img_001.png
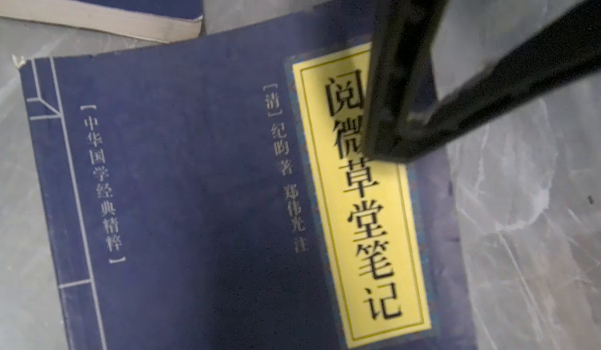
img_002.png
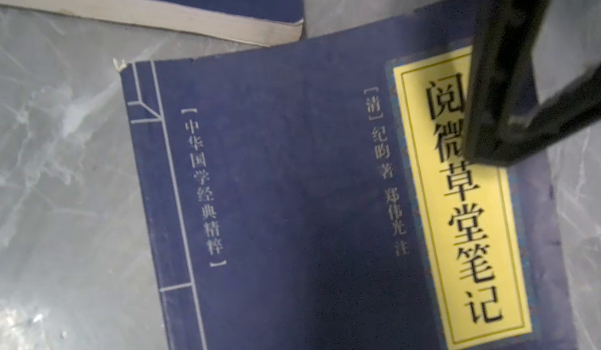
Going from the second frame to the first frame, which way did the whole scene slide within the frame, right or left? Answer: left
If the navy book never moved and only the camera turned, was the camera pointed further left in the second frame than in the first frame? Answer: yes
